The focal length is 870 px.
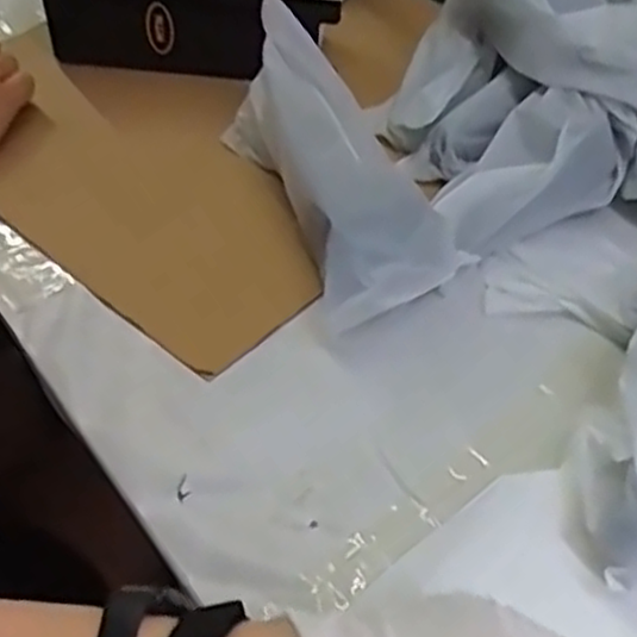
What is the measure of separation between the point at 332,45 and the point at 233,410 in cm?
40.4

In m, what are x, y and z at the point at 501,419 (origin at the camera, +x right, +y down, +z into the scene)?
(0.105, 0.058, 0.488)

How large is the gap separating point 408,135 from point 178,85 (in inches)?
7.61

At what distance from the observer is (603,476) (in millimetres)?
429

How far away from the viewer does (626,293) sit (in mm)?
538

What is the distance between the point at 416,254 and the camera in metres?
0.505

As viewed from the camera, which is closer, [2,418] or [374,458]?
[374,458]

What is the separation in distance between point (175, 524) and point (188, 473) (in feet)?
0.097

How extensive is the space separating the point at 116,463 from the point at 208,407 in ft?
0.191

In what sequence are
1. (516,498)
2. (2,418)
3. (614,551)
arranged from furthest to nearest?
(2,418), (516,498), (614,551)

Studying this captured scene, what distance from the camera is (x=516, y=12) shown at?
0.596m

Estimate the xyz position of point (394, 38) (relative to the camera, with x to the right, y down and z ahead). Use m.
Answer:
(0.072, -0.259, 0.817)

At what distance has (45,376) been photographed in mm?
528

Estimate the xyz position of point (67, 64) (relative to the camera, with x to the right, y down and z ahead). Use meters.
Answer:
(-0.202, -0.204, 0.733)

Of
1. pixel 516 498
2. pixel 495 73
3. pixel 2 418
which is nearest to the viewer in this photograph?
pixel 516 498

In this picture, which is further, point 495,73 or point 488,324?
point 495,73

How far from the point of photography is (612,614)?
0.413 meters

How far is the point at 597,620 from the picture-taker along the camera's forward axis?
413mm

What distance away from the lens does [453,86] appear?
24.81 inches

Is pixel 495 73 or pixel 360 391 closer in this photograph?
pixel 360 391

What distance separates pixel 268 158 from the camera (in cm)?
61.8

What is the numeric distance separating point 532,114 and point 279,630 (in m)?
0.390

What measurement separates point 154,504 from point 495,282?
0.253m
